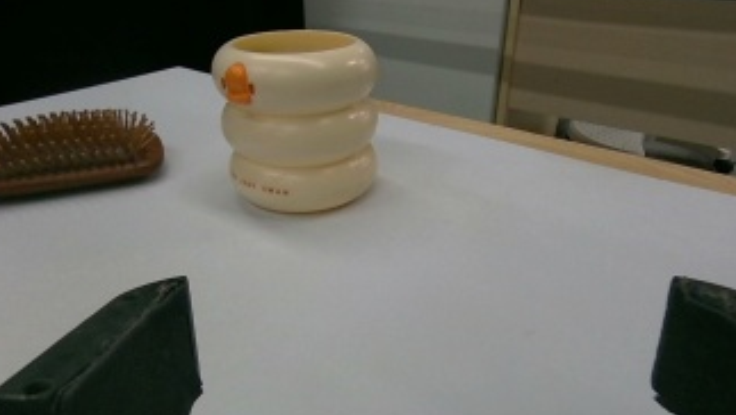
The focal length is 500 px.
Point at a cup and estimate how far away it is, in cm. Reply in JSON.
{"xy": [297, 117], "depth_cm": 29.1}
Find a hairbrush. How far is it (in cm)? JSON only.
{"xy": [58, 151], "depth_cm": 35.5}
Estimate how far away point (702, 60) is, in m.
1.164
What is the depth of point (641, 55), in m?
1.232
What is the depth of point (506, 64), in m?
1.435
